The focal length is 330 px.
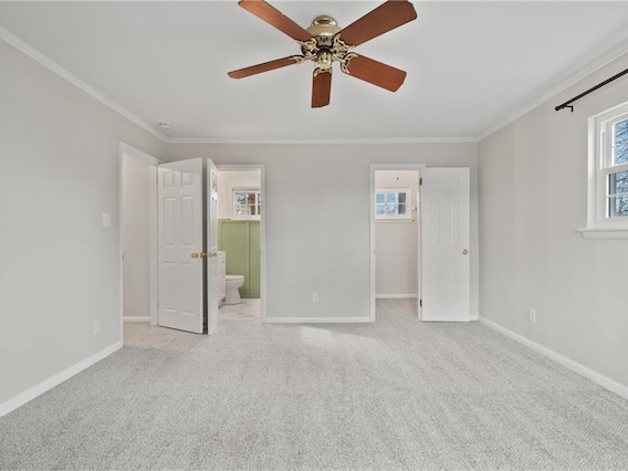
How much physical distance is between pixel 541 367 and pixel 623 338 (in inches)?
26.5

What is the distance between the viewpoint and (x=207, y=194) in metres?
3.86

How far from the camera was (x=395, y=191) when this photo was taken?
19.9 feet

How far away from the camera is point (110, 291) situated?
3.22 meters

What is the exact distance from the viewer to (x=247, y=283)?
5.88m

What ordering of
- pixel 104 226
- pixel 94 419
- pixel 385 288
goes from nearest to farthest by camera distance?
1. pixel 94 419
2. pixel 104 226
3. pixel 385 288

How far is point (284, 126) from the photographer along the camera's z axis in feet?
12.8

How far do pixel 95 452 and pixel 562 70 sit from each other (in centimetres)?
398

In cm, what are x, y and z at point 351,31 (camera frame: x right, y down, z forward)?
(19, -104, 169)

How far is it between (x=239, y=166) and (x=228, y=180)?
1.61m

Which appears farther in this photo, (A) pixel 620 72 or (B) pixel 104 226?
(B) pixel 104 226

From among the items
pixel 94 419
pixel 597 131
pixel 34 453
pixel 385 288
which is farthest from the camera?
pixel 385 288

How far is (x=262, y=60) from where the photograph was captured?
2.46 m

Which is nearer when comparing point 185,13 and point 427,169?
point 185,13

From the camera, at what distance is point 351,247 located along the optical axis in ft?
14.4

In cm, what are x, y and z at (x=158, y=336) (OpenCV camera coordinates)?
(-172, 112, 371)

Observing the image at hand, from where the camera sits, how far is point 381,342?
11.5ft

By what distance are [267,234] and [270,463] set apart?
2971 mm

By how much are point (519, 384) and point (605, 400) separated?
1.62 feet

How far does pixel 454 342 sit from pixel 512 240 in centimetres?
126

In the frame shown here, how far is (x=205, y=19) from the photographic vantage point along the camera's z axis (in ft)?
6.43

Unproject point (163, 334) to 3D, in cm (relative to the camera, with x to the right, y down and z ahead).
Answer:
(-171, 112, 379)

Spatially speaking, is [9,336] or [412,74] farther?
[412,74]
